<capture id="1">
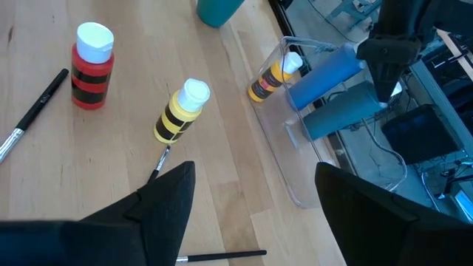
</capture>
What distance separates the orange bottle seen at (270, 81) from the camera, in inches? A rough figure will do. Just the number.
15
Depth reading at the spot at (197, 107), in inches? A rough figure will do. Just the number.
9
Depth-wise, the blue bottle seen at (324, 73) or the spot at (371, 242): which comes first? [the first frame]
spot at (371, 242)
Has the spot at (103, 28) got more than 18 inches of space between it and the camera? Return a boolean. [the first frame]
False
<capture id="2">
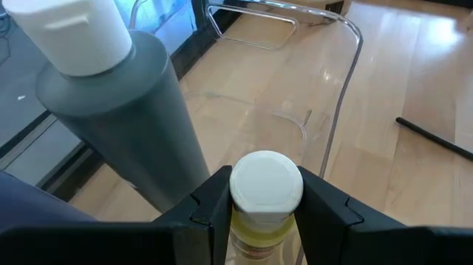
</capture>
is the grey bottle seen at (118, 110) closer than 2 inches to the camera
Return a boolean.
False
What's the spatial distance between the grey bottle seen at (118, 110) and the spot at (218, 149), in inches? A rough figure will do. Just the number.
6
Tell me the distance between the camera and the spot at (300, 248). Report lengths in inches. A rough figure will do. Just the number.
7
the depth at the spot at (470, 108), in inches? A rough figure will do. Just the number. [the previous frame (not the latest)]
87
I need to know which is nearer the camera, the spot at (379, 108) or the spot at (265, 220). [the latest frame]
spot at (265, 220)
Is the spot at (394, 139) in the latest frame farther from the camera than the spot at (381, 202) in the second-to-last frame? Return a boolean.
True
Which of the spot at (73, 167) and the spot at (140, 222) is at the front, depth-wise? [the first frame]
spot at (140, 222)
